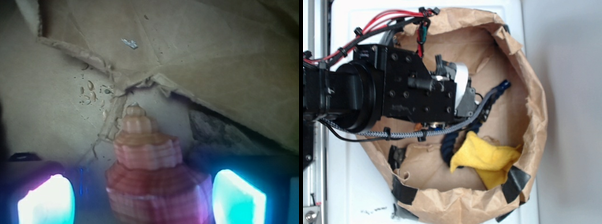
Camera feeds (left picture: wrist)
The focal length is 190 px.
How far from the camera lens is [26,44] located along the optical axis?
0.076 meters

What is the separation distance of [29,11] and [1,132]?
0.048 metres

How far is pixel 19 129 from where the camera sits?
7.1cm

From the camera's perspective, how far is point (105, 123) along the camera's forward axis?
0.247 ft

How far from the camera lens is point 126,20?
0.263 feet

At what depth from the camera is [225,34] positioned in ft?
0.282

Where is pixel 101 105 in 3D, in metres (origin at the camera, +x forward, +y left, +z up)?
(0.076, 0.019, 0.003)

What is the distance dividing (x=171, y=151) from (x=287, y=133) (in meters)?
0.043

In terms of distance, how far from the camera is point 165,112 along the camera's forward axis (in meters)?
0.078

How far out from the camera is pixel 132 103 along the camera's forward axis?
7.7 cm

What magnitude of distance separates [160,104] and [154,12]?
0.140ft

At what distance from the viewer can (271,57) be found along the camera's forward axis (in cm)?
8.3

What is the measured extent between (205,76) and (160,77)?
1.9cm

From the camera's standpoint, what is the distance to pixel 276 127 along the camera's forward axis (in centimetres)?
6.9

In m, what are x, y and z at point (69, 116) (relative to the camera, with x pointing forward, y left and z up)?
(0.074, 0.033, -0.002)

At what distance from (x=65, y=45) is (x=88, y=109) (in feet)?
0.087

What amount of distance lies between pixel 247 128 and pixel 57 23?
0.083 metres

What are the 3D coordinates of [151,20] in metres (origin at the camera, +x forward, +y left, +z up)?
(0.083, -0.001, 0.041)
